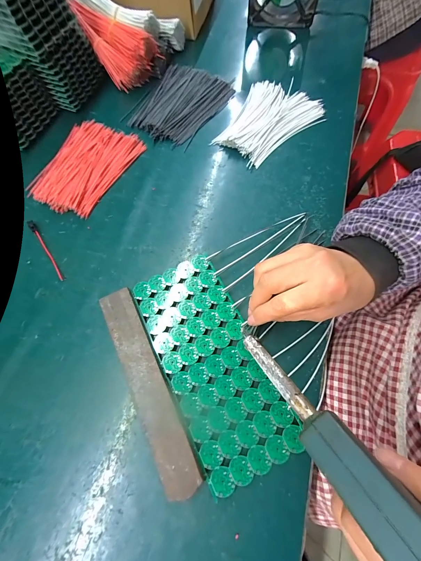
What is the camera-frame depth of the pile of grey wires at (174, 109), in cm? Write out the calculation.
Edge pixels: (208, 72), (153, 139)
Actual span across the line of sight ~ 14.0 cm
Apparent span = sqrt((208 - 153)**2 + (139 - 72)**2) = 87 px
Focal length ~ 240 px
Depth = focal length * actual span / apparent span = 240 * 14.0 / 87 = 38.6 cm
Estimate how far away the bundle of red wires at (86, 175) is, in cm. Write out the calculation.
Edge pixels: (115, 130), (54, 211)
Actual span across the line of sight ~ 14.7 cm
Apparent span = sqrt((115 - 54)**2 + (211 - 130)**2) = 101 px
Depth = focal length * actual span / apparent span = 240 * 14.7 / 101 = 34.9 cm
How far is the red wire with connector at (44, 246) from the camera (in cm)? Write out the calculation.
Edge pixels: (29, 221), (64, 280)
Actual span across the line of sight ~ 8.9 cm
Apparent span = sqrt((64 - 29)**2 + (280 - 221)**2) = 69 px
Depth = focal length * actual span / apparent span = 240 * 8.9 / 69 = 31.0 cm
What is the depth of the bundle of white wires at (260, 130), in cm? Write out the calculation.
Edge pixels: (303, 92), (249, 167)
Actual span across the line of sight ~ 13.9 cm
Apparent span = sqrt((303 - 249)**2 + (167 - 92)**2) = 92 px
Depth = focal length * actual span / apparent span = 240 * 13.9 / 92 = 36.3 cm
